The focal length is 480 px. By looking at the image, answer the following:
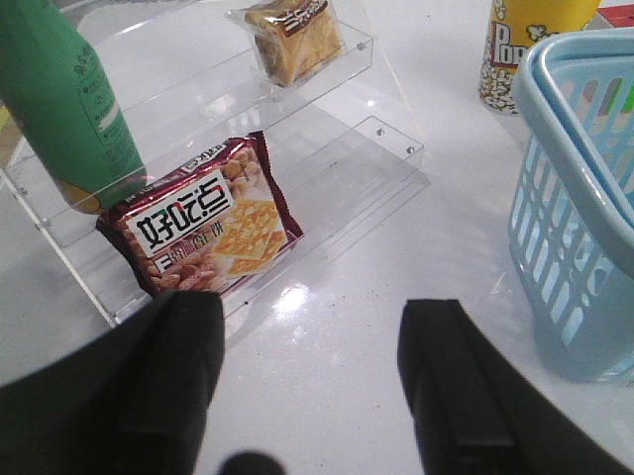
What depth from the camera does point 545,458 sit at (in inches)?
2.64

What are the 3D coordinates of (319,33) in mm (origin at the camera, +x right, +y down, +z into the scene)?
(2, -168, 448)

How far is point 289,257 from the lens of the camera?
470 mm

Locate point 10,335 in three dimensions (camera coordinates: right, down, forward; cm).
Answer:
(-27.2, 10.7, 43.3)

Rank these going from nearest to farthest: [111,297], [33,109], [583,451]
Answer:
[583,451] < [33,109] < [111,297]

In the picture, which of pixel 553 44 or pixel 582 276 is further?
pixel 553 44

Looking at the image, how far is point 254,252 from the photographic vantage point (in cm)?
42.5

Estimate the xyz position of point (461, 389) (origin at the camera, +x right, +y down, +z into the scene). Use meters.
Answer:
(0.024, 0.029, 0.082)

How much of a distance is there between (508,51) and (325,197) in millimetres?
258

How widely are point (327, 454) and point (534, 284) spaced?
21.7 centimetres

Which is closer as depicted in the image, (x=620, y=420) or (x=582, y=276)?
(x=582, y=276)

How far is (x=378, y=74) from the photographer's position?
66.8 centimetres

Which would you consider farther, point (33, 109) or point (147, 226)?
point (147, 226)

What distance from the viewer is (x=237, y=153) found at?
0.386 meters

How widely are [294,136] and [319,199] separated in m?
0.111

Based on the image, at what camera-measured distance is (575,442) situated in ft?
0.231

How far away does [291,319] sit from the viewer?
1.400 feet

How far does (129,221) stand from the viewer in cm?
34.7

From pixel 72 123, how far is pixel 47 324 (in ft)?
0.701

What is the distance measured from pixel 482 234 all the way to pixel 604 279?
0.185 metres

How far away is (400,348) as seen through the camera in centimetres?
11.1

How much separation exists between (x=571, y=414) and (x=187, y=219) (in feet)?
1.068

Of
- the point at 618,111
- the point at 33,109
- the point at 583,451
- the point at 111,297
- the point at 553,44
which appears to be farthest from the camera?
the point at 111,297
